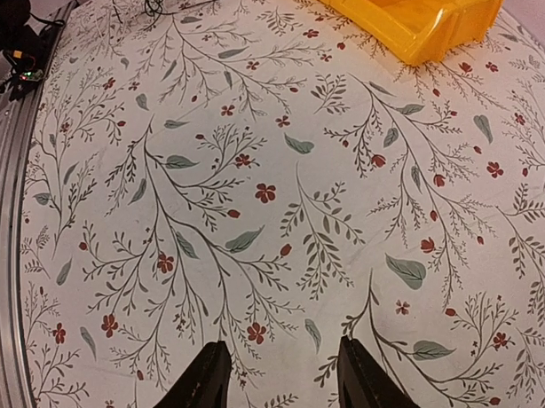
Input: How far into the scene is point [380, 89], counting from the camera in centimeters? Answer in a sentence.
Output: Point [380, 89] sits about 25.8 cm away.
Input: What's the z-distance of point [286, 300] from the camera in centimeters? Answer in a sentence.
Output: Point [286, 300] sits about 20.1 cm away.
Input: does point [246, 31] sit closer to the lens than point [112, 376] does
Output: nope
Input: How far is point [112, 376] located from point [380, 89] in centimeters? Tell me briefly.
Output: Straight line: 34.3 cm.
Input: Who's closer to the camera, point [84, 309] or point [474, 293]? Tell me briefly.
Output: Closer: point [474, 293]
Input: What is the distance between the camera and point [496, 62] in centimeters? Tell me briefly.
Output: Approximately 25.7 cm.
